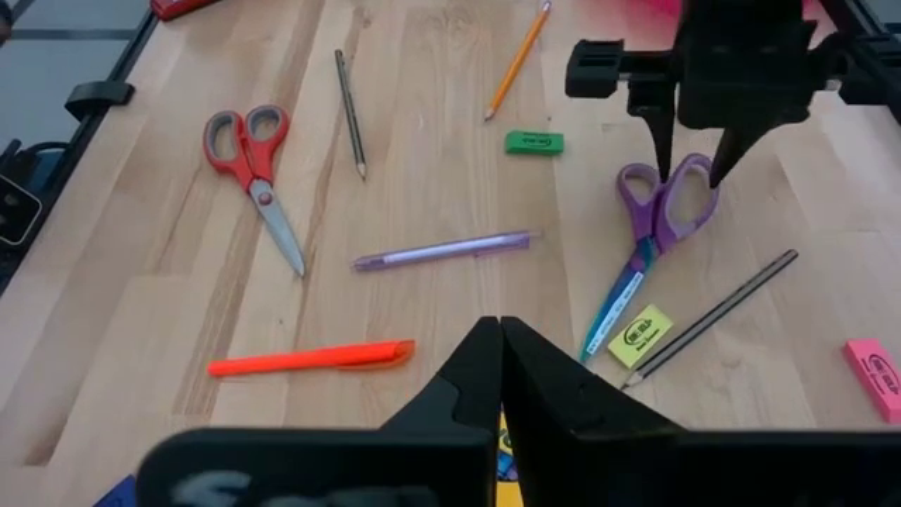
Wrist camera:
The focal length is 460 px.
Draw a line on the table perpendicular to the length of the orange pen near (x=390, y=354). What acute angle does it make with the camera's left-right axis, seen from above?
about 89°
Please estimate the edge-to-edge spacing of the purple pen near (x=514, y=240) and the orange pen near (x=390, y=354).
about 6 centimetres
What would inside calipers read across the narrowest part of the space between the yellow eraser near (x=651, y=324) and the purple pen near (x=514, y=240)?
about 9 centimetres
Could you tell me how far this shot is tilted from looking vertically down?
about 30°
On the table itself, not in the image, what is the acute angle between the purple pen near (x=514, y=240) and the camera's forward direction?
about 85°
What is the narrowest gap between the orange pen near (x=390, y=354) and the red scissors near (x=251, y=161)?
about 6 centimetres
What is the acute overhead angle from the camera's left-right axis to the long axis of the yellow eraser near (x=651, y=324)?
about 39°
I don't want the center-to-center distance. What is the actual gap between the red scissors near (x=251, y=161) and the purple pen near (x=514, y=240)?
about 4 centimetres
